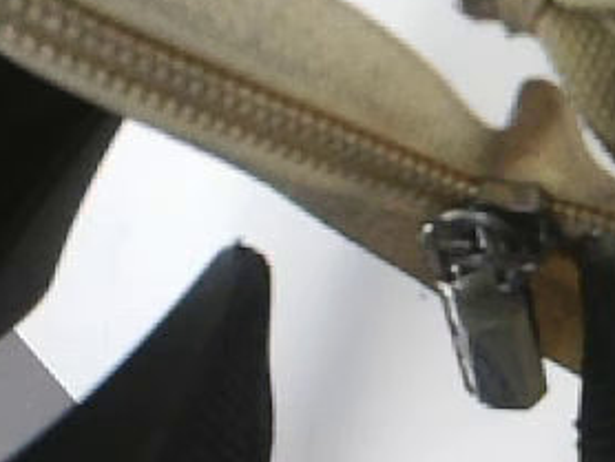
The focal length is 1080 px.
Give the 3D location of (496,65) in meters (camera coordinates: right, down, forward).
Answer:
(0.061, -0.054, 0.346)

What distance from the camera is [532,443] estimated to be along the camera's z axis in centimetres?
34.0

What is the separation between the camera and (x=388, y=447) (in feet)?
1.29

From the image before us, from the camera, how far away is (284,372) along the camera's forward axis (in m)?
0.44

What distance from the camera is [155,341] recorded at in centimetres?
10.0

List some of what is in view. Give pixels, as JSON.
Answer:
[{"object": "zipper", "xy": [171, 67]}]

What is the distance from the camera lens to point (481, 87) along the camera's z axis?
35.1 centimetres

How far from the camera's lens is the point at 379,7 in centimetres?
38.7

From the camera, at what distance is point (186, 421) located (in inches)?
3.48

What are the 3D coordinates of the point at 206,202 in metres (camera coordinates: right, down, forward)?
(-0.043, -0.013, 0.474)

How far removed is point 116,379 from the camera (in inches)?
3.74

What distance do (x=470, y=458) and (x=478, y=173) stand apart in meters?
0.27
